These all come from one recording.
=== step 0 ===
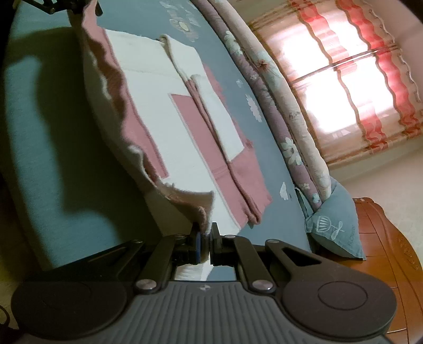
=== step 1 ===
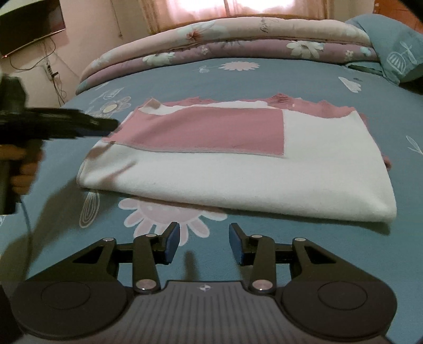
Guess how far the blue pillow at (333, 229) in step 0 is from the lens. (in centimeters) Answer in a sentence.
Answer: The blue pillow at (333, 229) in step 0 is at a depth of 83.9 centimeters.
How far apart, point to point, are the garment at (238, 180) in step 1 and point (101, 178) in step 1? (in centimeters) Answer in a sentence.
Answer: The Euclidean distance from the garment at (238, 180) in step 1 to point (101, 178) in step 1 measures 20.0 centimeters.
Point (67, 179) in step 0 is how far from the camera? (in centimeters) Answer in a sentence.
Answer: The estimated depth of point (67, 179) in step 0 from the camera is 15.1 centimeters.
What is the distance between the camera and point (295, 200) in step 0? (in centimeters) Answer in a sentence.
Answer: From the look of it, point (295, 200) in step 0 is 91.8 centimeters from the camera.
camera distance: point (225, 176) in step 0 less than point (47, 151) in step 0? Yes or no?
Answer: No
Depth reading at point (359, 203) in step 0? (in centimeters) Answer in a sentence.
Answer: Measured from the camera, point (359, 203) in step 0 is 129.9 centimeters away.
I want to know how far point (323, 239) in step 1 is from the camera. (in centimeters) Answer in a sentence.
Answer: Measured from the camera, point (323, 239) in step 1 is 16.1 centimeters away.
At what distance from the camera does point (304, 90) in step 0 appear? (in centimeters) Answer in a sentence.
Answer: The z-distance from the camera to point (304, 90) in step 0 is 196.4 centimeters.
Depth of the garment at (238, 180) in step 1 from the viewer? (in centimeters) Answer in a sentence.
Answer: The picture puts the garment at (238, 180) in step 1 at a depth of 21.5 centimeters.
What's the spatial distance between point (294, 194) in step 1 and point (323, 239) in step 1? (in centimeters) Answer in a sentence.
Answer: The distance from point (294, 194) in step 1 to point (323, 239) in step 1 is 5.5 centimeters.
